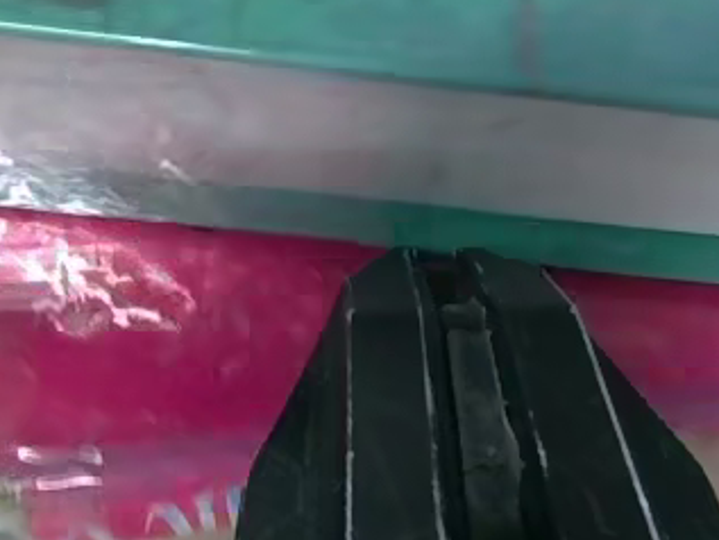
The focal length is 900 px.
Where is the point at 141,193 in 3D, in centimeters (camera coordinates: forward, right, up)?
(10.0, -2.4, 0.9)

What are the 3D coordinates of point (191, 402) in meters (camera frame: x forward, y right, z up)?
(0.099, -0.018, -0.014)

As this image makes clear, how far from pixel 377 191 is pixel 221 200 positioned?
0.018m

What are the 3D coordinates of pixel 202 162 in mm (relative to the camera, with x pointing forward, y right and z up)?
(94, -17, 11)

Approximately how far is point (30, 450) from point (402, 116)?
5.4 centimetres

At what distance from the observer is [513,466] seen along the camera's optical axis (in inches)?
2.54

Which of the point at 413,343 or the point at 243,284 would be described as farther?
the point at 243,284

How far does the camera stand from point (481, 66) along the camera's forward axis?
0.261 feet

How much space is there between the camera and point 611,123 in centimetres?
8.1

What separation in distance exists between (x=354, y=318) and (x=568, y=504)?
2.6cm

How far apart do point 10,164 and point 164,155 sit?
0.018m

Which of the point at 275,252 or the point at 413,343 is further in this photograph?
the point at 275,252

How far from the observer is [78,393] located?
0.325ft

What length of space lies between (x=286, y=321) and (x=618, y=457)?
0.045m

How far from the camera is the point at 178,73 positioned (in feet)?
0.268

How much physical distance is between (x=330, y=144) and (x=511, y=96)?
19mm

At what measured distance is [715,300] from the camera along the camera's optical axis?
10.1 centimetres

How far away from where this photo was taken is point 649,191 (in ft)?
0.299

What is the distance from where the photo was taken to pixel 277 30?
0.080 meters

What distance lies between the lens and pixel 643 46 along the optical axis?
8.2 cm
